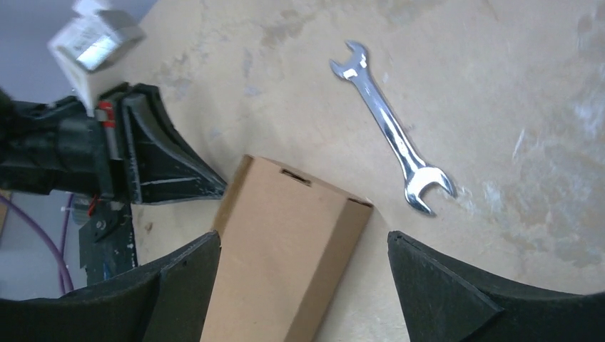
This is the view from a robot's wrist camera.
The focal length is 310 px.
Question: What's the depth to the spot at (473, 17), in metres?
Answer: 0.236 m.

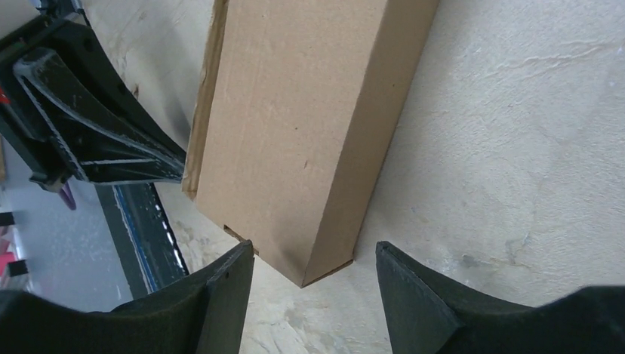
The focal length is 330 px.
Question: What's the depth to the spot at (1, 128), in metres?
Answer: 0.195 m.

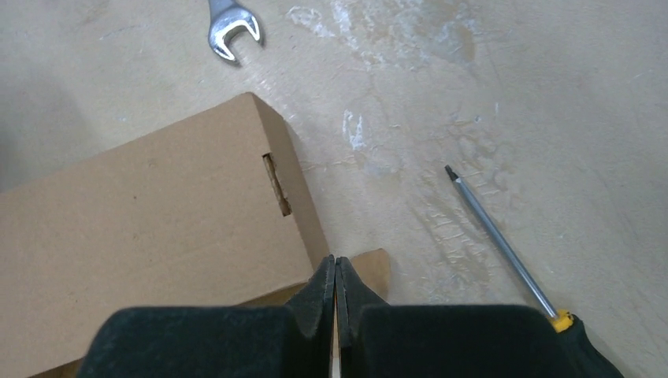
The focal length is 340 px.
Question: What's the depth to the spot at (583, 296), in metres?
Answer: 0.190 m.

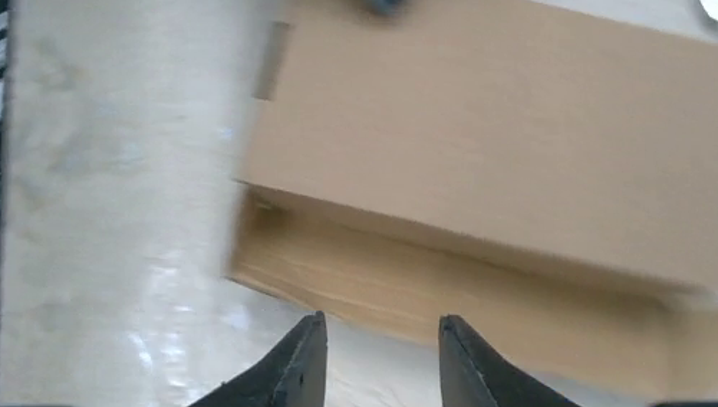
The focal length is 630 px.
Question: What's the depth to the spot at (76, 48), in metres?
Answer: 0.288 m.

